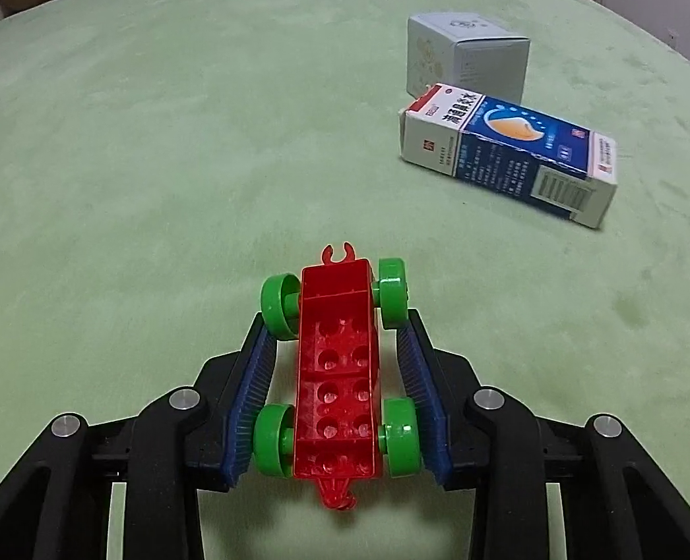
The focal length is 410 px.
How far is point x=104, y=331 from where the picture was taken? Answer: Approximately 15.1 cm.
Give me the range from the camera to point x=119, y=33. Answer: Approximately 45.5 cm.
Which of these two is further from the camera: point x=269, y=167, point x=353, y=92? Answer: Point x=353, y=92.
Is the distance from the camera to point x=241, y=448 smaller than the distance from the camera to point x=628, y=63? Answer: Yep.
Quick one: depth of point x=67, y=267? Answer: Approximately 17.3 cm.
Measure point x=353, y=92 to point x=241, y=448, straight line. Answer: Approximately 25.9 cm.
